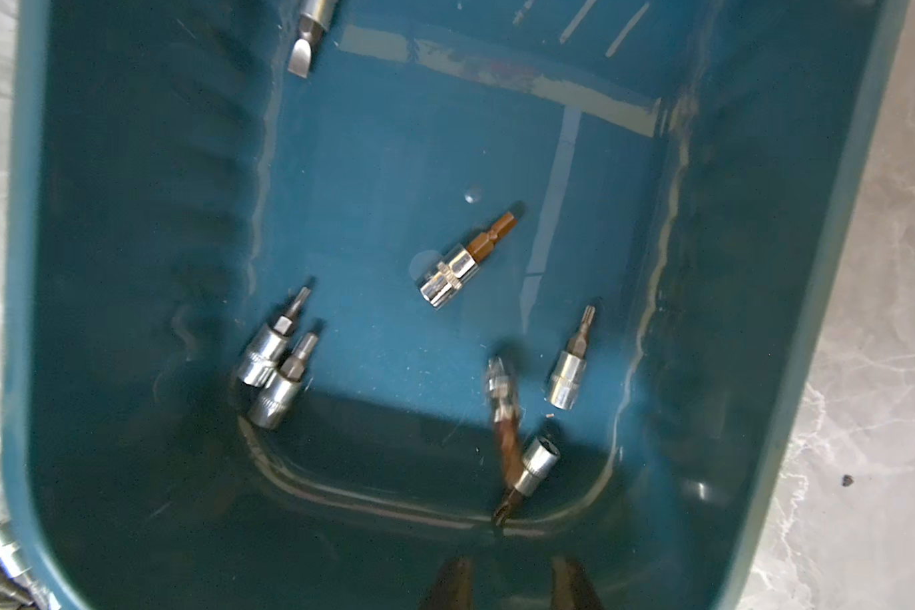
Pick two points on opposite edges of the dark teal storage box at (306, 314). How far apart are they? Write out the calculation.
True size ≈ 16.7 cm
Endpoints: (7, 312), (820, 320)
Apparent size = √((820 − 7)² + (320 − 312)²) = 813 px
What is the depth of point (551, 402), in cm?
15.7
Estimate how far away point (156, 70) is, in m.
0.11
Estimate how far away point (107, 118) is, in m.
0.10
